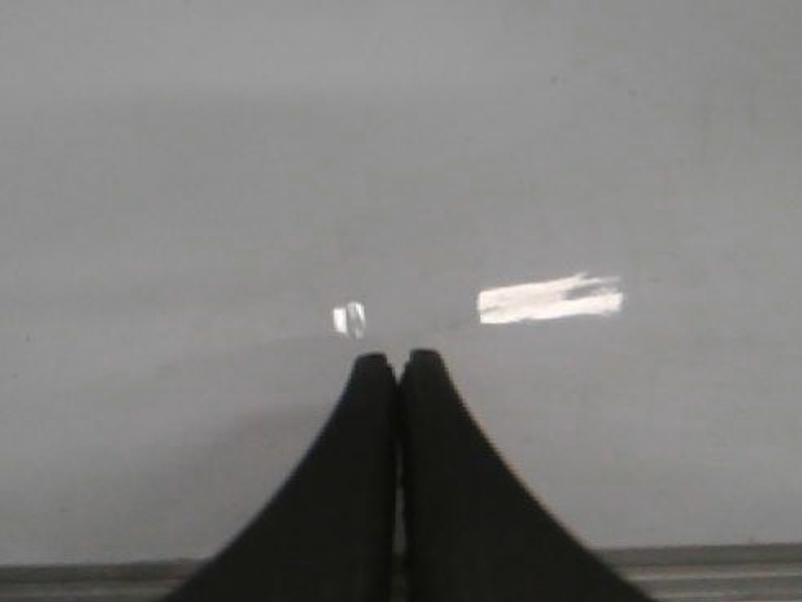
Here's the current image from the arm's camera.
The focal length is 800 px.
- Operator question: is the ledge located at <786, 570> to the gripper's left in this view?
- No.
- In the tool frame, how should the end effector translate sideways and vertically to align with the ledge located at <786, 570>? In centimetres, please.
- 7.6cm right and 5.4cm down.
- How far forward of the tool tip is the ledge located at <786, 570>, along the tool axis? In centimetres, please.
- Roughly 2.3cm.
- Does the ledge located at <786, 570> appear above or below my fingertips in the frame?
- Below.
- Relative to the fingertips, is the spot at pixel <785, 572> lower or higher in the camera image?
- Lower.
